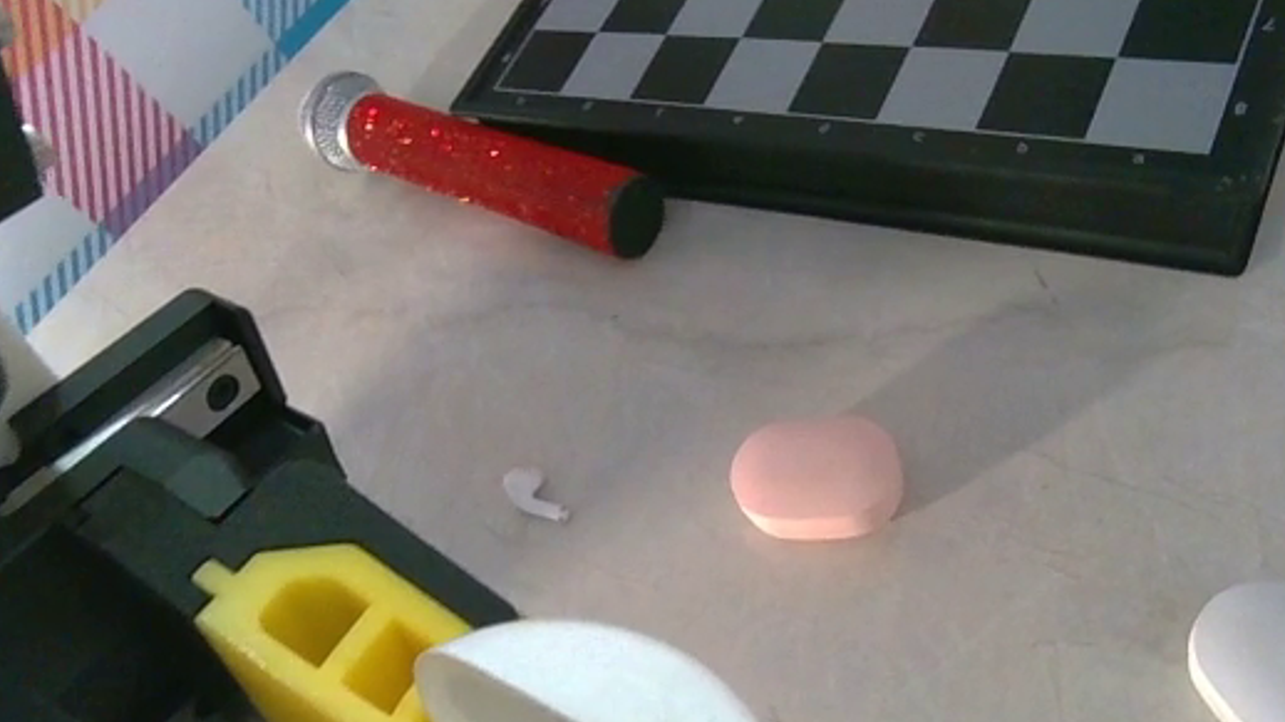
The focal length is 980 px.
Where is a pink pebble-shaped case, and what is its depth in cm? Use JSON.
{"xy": [814, 482], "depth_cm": 33.4}
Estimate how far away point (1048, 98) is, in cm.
35.6
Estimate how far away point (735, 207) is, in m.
0.440
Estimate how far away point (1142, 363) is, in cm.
34.0
